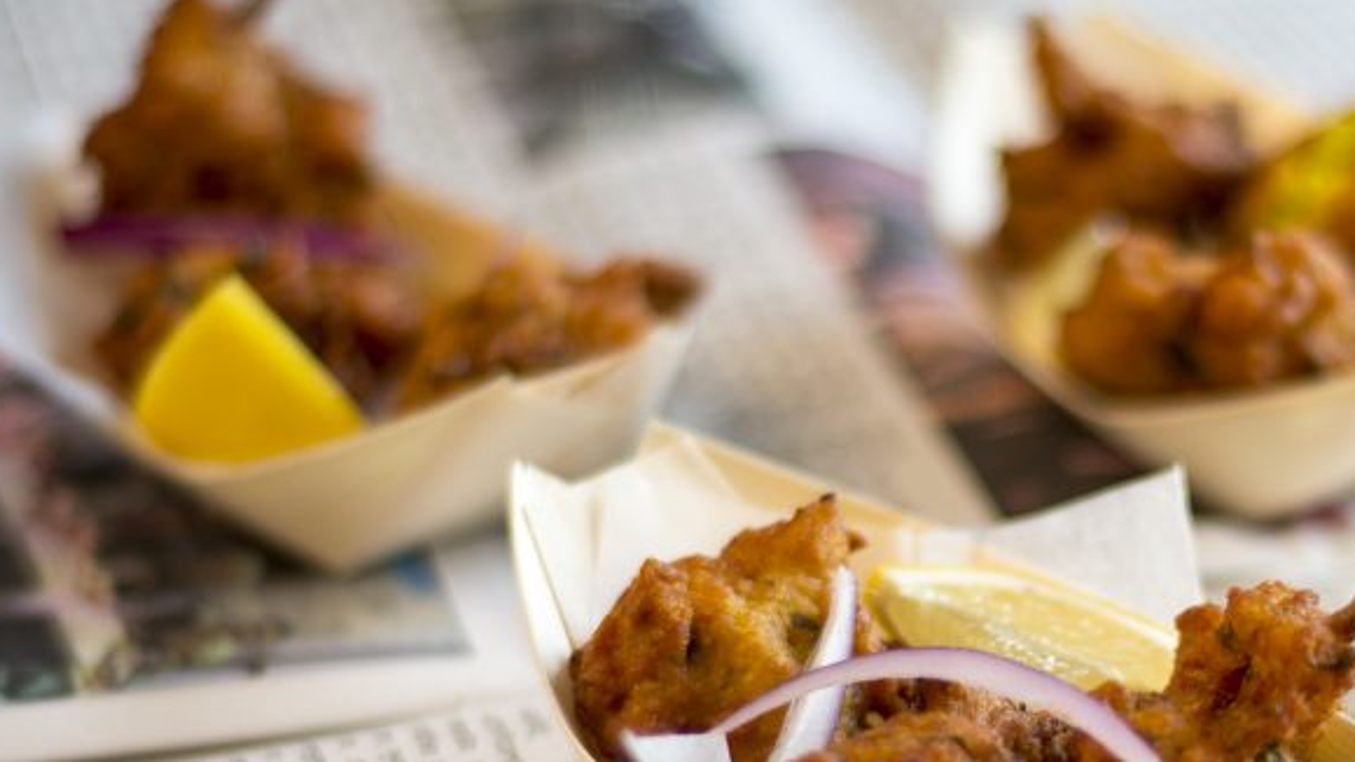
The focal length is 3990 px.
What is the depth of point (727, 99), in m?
0.85
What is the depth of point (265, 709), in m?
0.65
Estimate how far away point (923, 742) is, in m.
0.55
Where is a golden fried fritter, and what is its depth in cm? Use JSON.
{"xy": [1237, 704], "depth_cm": 55.0}
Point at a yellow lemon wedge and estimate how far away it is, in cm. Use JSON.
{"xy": [1022, 622], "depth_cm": 58.6}
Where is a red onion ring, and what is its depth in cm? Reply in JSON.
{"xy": [980, 679], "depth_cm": 55.8}
